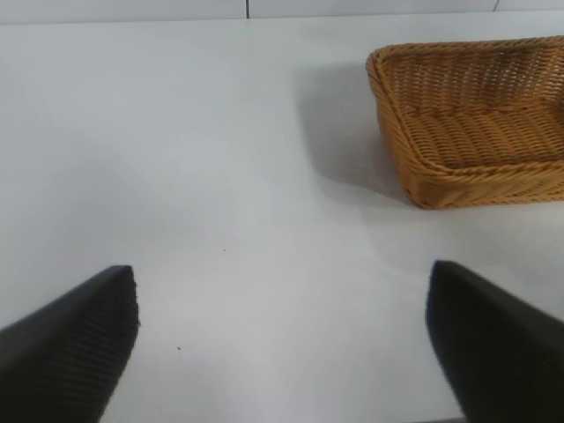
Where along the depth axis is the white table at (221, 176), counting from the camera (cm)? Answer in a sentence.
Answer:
The distance between the lens and the white table at (221, 176) is 48.0cm.
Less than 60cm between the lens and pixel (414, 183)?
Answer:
Yep
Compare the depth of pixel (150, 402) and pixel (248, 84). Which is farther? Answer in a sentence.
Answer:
Of pixel (150, 402) and pixel (248, 84), the one with the larger depth is pixel (248, 84).
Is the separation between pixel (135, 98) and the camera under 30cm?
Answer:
Nope
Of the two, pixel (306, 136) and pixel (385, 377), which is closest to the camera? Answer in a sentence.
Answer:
Between pixel (385, 377) and pixel (306, 136), the nearer to the camera turns out to be pixel (385, 377).
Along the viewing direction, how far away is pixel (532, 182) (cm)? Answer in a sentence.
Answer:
Pixel (532, 182) sits 40.6cm from the camera.
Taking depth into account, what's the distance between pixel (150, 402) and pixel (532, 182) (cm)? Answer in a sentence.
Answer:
From pixel (150, 402) to pixel (532, 182) it is 36.5cm.
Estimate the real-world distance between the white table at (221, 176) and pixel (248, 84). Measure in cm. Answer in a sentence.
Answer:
From the white table at (221, 176) to pixel (248, 84) it is 15.7cm.
